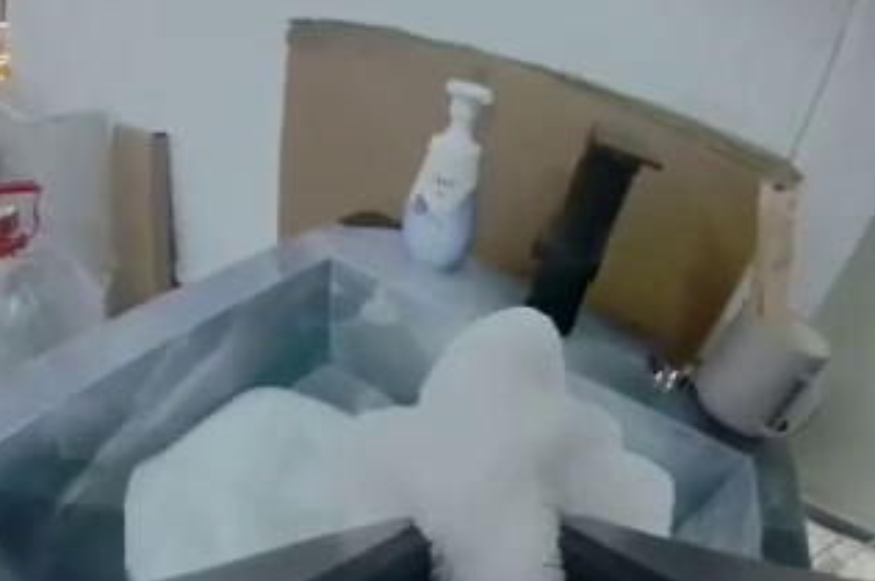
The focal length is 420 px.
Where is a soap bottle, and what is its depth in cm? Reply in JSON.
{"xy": [449, 183], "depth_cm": 36.1}
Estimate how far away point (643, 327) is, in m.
0.42
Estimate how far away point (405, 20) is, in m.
0.42
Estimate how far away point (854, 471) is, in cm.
57.0
